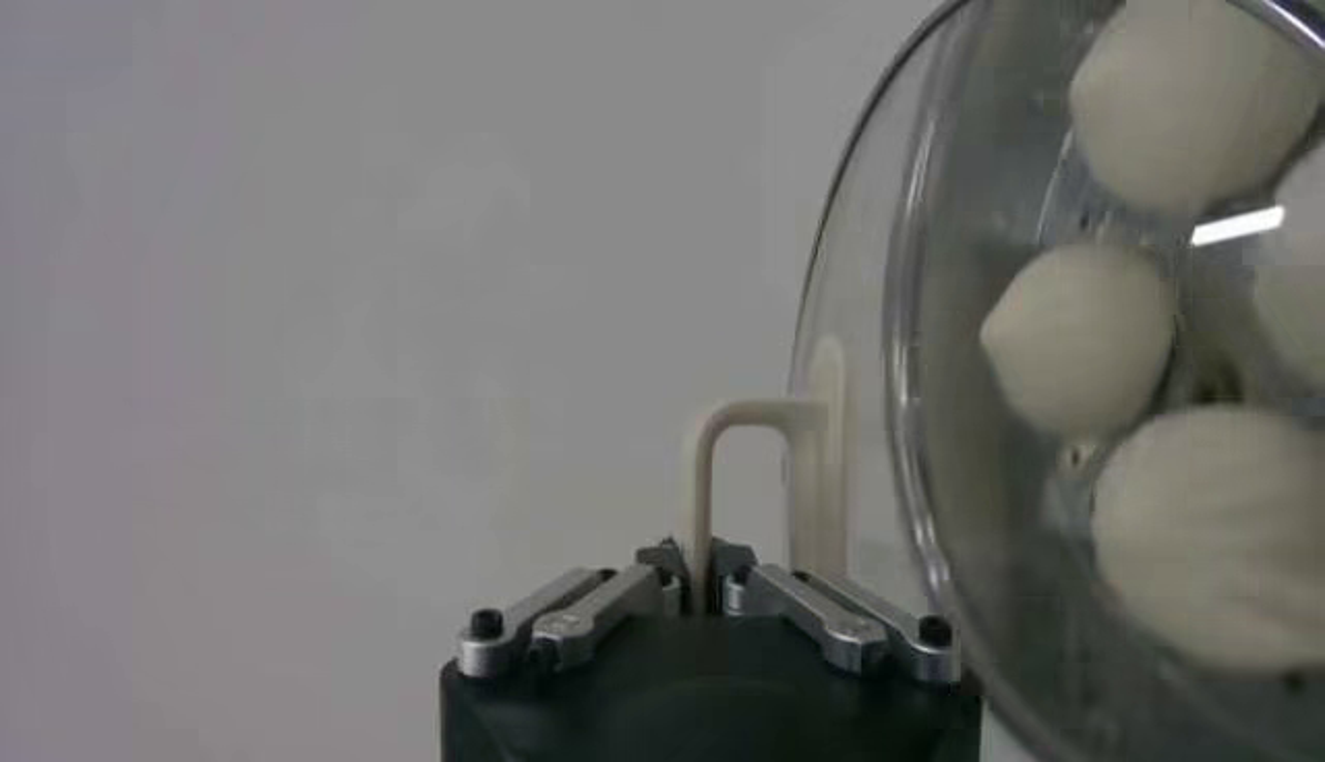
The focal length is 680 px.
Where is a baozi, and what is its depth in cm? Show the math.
Pixel: (1077, 334)
Edge pixels: (1023, 419), (1141, 256)
Apparent size = sqrt((1141 - 1023)**2 + (419 - 256)**2) = 201 px
Actual size ~ 7.2 cm
Depth = focal length * actual size / apparent size = 680 * 7.2 / 201 = 24.4 cm
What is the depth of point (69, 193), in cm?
51.7
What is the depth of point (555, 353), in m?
0.52
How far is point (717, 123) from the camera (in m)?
0.53
